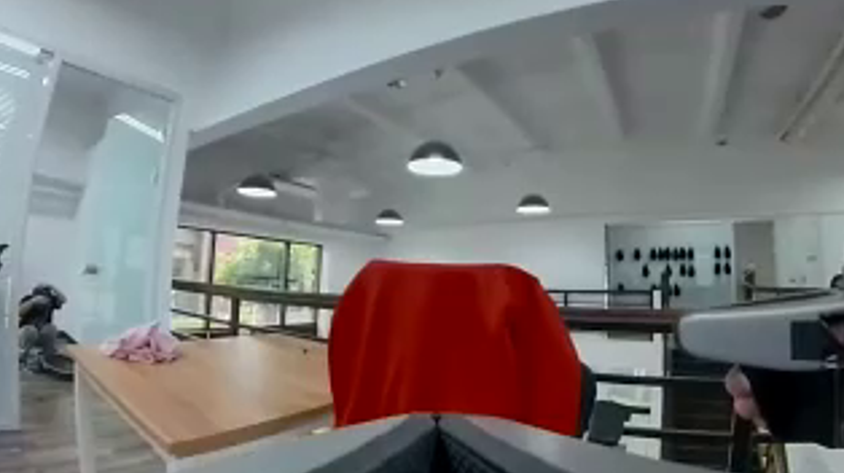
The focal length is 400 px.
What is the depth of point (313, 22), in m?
2.38
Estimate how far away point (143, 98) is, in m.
2.65
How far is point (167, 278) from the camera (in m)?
2.70
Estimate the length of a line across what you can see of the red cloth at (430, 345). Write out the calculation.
Real size ~ 40.5 cm
Endpoints: (332, 342), (573, 351)
Apparent size = sqrt((573 - 332)**2 + (351 - 342)**2) = 241 px
